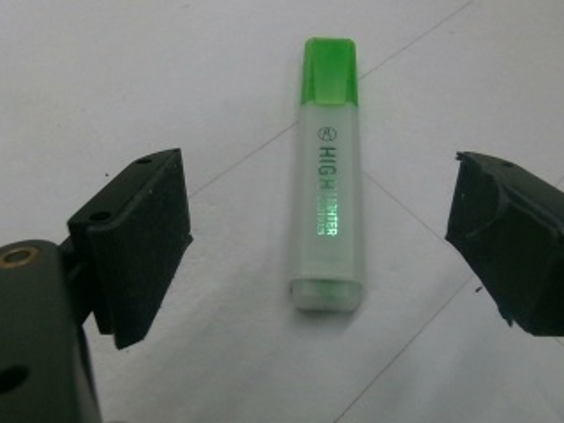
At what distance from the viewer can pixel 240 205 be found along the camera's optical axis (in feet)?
0.493

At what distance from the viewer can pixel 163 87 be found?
180 mm

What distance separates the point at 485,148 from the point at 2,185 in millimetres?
201

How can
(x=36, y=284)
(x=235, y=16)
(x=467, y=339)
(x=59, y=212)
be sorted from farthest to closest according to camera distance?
(x=235, y=16), (x=59, y=212), (x=467, y=339), (x=36, y=284)

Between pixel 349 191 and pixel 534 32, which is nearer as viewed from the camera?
pixel 349 191

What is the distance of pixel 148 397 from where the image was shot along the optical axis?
0.394 feet

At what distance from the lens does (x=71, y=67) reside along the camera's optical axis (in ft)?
0.619

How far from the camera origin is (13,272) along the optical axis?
0.070 metres

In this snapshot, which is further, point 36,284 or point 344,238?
point 344,238

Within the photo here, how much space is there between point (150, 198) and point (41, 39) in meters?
0.170

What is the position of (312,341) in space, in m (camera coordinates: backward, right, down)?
(-0.126, 0.010, 0.043)

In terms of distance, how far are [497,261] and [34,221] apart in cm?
15.9

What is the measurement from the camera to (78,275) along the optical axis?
7.5cm

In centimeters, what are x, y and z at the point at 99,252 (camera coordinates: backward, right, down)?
(-7.4, -3.5, 0.8)

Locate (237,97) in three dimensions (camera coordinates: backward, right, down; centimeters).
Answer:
(-17.6, -2.0, -5.2)

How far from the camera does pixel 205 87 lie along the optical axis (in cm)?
17.9

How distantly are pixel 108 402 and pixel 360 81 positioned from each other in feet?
0.531

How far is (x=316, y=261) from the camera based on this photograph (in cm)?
12.4

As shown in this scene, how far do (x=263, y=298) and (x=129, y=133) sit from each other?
9.5 centimetres

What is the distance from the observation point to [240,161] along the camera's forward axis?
0.523 feet

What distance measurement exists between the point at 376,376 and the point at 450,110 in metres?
0.119

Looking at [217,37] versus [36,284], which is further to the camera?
[217,37]

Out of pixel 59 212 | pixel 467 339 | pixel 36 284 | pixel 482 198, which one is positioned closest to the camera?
pixel 36 284
